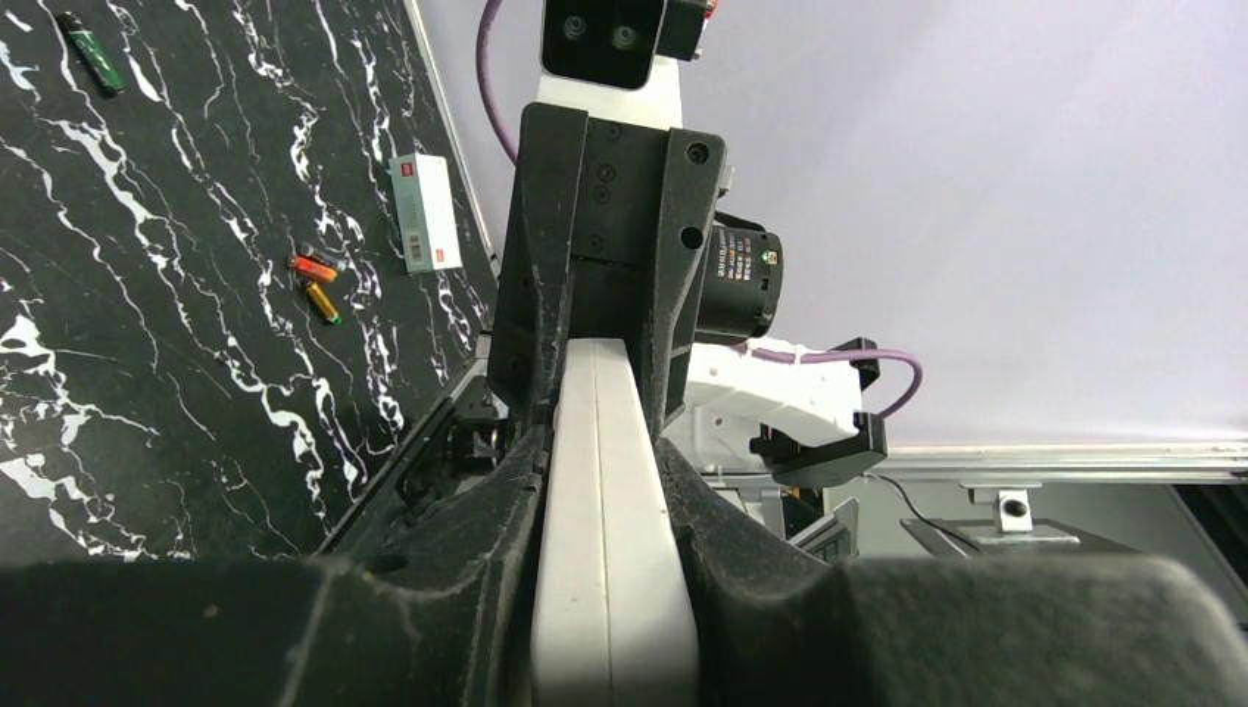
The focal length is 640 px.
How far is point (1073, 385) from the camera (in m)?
0.79
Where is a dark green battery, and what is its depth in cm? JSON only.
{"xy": [75, 30], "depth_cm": 34.8}
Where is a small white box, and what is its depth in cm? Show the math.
Pixel: (418, 170)
Opposite edges: (416, 155), (435, 270)
Size in the image = sqrt((435 - 416)^2 + (270 - 155)^2) = 117 px
Physical size ≈ 11.1 cm
Depth = focal length * physical size / size in the image = 640 * 11.1 / 117 = 60.7 cm
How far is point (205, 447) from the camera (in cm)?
41.0
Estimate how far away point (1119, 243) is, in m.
0.69
